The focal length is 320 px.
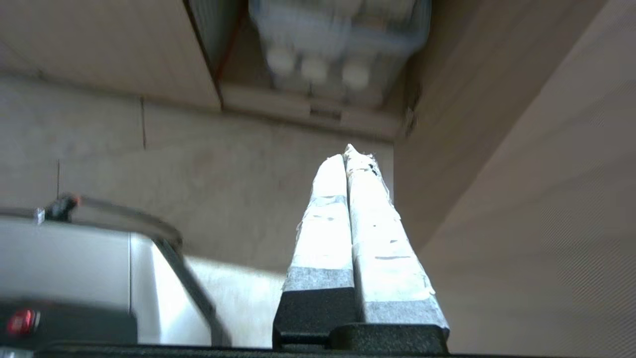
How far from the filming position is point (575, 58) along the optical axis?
0.245 metres

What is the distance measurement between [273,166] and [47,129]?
1.778 feet

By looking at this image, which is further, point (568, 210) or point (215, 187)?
point (215, 187)

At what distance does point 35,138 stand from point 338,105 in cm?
71.0

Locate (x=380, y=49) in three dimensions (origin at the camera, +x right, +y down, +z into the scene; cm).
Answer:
(10.0, -21.8, 52.7)

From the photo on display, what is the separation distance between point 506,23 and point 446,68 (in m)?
0.148

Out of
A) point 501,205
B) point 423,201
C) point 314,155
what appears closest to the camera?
point 501,205

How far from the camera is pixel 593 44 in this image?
0.231 m

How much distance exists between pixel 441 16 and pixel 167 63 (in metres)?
0.511

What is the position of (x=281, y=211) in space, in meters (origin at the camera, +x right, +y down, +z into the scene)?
(-0.087, 0.069, 0.722)

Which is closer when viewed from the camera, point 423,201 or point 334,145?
point 423,201

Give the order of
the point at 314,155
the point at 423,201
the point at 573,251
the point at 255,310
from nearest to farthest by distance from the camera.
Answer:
1. the point at 573,251
2. the point at 423,201
3. the point at 255,310
4. the point at 314,155

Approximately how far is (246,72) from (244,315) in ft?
1.750

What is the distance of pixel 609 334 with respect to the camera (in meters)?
0.196

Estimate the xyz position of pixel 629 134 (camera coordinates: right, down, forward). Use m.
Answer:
(0.195, -0.029, 0.197)

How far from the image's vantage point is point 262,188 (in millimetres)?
737

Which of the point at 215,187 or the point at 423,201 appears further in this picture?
the point at 215,187

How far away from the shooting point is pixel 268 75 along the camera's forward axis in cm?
72.9

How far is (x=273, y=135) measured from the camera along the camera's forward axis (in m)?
0.788

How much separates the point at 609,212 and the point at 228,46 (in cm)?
77.9

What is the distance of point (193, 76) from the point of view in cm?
62.8

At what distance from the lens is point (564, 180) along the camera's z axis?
0.245 m

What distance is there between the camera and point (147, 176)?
2.370ft
